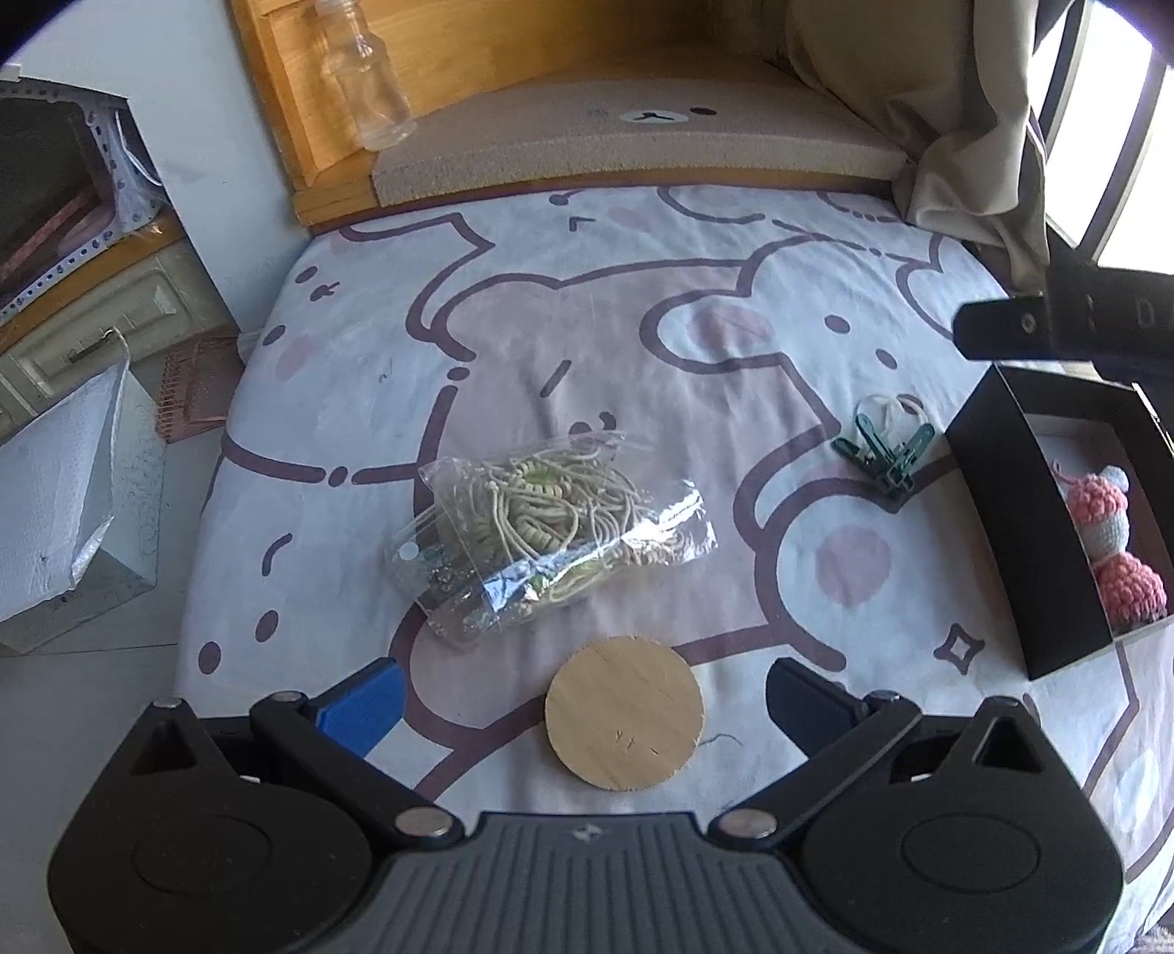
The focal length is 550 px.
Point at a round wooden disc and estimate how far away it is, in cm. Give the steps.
Position in the image: (625, 710)
Opposite edges: (548, 733), (701, 694)
Size in pixels = sqrt((701 - 548)^2 + (733 - 694)^2) = 158 px
Real size: about 6.6 cm
Distance = focal length * real size / size in pixels = 550 * 6.6 / 158 = 23.0 cm
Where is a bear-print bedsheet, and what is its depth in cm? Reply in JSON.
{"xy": [723, 326], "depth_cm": 34.2}
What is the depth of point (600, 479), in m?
0.26
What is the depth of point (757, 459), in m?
0.29
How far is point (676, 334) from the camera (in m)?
0.34
